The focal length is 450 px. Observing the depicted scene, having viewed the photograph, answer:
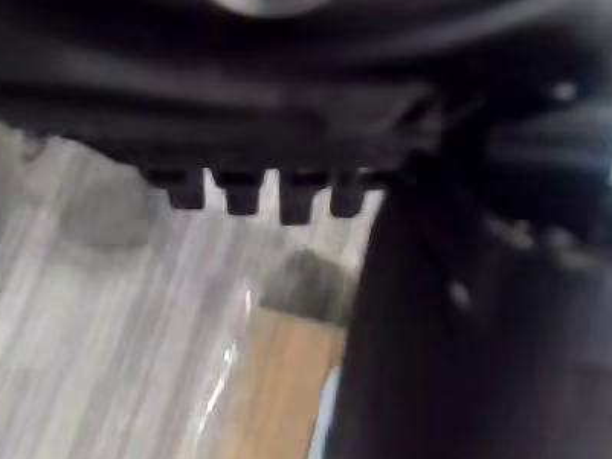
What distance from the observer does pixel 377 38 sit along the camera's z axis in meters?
0.05

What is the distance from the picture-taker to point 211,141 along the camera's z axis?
6.8cm

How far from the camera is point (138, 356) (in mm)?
706

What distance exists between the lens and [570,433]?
1.95 inches

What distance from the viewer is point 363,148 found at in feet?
0.23

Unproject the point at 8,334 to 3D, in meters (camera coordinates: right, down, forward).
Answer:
(-0.450, 0.160, 0.650)

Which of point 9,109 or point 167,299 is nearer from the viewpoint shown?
point 9,109

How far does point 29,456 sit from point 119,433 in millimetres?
127

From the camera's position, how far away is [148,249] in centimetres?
75.2

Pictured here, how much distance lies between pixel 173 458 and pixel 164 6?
0.77m

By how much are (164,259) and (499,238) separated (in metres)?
0.75

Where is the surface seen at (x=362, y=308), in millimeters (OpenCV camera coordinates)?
(8, 12, 68)

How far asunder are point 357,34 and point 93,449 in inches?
30.43

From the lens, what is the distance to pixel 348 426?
67mm

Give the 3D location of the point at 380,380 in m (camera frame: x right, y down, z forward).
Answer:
(0.010, 0.020, 0.062)

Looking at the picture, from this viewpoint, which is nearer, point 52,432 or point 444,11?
point 444,11

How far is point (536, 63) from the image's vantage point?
55 millimetres

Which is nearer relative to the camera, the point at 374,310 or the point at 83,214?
the point at 374,310

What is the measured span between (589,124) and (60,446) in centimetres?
78.5

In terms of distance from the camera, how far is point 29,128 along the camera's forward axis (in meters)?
0.06

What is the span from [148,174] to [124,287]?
68.9 centimetres
